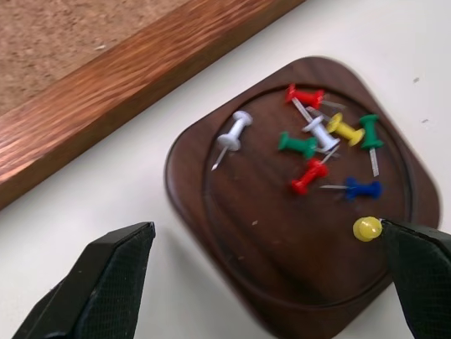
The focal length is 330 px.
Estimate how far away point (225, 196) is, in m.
0.116
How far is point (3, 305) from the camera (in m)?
0.105
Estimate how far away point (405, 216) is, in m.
0.130
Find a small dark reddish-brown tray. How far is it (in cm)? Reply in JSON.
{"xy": [220, 243], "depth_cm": 11.4}
